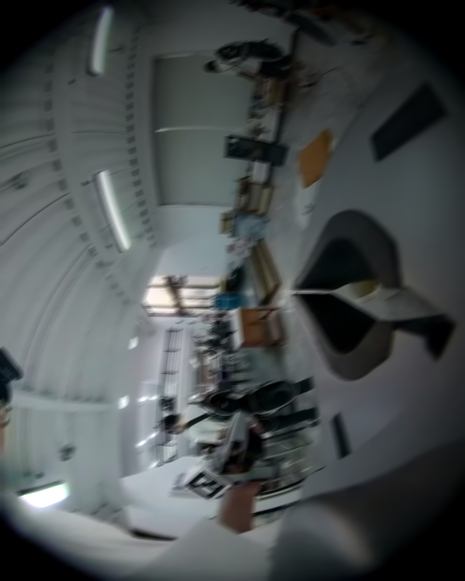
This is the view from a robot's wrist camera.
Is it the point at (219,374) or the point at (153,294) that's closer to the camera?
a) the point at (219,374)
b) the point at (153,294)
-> a) the point at (219,374)
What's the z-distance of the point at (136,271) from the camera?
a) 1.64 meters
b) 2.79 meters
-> b) 2.79 meters
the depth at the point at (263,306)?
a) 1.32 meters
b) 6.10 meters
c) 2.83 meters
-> c) 2.83 meters
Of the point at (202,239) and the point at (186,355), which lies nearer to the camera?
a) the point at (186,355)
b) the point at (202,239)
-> b) the point at (202,239)
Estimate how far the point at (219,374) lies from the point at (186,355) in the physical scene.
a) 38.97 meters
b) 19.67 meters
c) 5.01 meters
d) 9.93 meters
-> c) 5.01 meters
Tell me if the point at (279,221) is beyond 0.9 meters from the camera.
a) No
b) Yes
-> b) Yes
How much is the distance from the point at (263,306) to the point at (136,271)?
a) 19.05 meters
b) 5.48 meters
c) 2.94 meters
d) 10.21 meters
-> c) 2.94 meters
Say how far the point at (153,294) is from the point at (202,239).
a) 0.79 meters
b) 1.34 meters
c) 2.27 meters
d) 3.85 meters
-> d) 3.85 meters
